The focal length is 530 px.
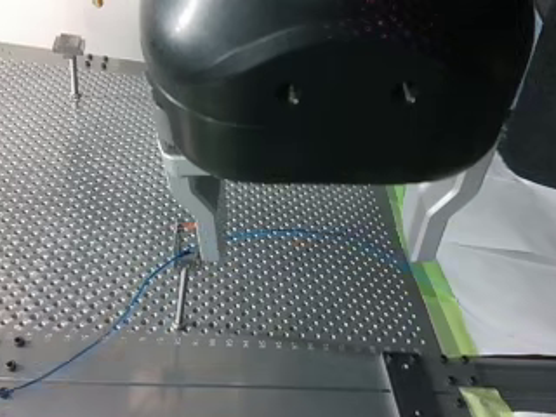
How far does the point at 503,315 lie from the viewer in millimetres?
742

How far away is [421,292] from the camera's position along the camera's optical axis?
2.437 ft

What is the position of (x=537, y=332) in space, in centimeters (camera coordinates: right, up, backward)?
(36.0, -17.2, -73.0)

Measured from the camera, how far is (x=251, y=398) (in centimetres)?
56.9

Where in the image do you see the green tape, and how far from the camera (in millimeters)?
(433, 294), 743 millimeters

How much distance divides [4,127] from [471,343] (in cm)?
76.0

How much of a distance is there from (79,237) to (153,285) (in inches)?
4.97

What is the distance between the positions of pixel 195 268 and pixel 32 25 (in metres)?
0.665

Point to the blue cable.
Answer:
(131, 304)

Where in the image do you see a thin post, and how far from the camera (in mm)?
(179, 294), 587 mm

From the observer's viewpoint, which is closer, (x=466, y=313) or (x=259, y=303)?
(x=259, y=303)

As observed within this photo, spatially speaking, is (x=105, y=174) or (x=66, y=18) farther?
(x=66, y=18)

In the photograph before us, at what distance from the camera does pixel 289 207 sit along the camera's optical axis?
0.827m

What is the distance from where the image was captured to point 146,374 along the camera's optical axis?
0.567 meters

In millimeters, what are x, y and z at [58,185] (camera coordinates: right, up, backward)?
(-315, 33, -761)

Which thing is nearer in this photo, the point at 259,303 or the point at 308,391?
the point at 308,391

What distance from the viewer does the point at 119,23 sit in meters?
1.061

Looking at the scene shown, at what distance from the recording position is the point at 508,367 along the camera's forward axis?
67.4 cm

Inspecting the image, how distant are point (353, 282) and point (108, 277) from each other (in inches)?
12.80

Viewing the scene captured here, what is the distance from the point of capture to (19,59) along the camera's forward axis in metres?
0.991
